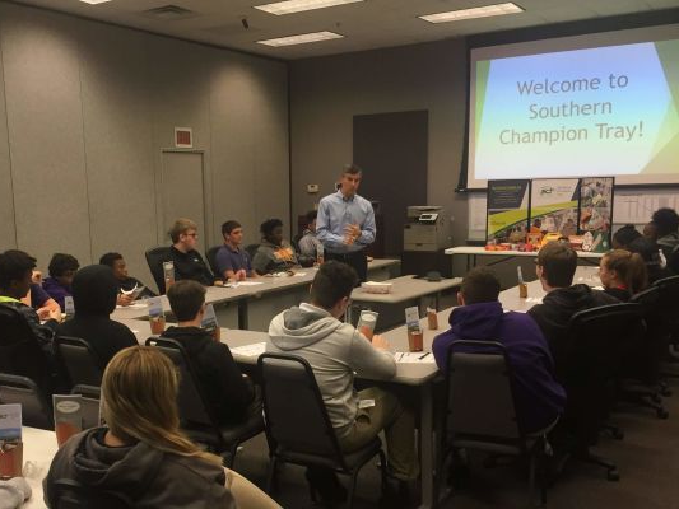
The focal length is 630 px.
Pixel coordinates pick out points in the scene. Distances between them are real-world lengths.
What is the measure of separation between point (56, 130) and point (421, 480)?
578 cm

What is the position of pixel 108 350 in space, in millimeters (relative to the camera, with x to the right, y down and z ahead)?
(-1064, 444, 2908)

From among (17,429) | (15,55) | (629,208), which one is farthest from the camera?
(629,208)

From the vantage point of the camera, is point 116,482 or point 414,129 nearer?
point 116,482

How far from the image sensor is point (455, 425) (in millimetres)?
2760

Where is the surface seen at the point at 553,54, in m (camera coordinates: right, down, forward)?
(2.67, -2.50, 7.97)

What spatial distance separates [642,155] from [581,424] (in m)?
5.51

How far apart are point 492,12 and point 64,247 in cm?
552

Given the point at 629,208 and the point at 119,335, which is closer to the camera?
the point at 119,335

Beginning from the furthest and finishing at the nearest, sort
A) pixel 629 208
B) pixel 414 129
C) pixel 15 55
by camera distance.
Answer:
pixel 414 129 → pixel 629 208 → pixel 15 55

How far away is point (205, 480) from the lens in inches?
54.6

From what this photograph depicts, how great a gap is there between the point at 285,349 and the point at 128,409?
4.36 feet

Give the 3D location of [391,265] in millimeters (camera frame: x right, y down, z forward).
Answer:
(606, 126, 7380)

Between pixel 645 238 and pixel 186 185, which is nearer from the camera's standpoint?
pixel 645 238

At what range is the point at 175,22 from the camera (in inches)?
293

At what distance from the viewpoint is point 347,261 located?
566 cm

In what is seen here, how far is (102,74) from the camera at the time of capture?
24.1ft

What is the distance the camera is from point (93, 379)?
2.87 metres

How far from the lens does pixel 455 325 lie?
9.07 feet

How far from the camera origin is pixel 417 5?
6.91 m

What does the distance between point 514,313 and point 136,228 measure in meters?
6.05

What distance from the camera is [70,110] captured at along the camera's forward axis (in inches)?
277

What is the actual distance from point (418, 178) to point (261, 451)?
20.3 feet
